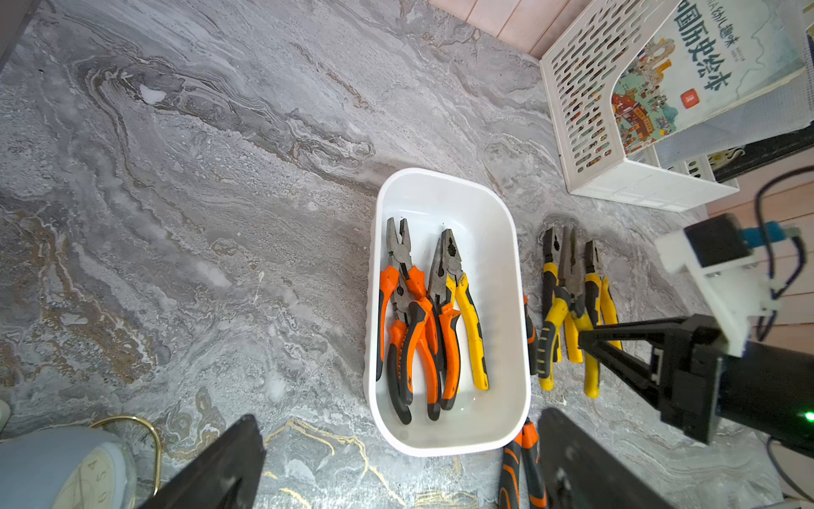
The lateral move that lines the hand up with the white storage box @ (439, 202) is 4.6 cm right.
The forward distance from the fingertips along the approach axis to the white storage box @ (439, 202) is 26.5 cm.
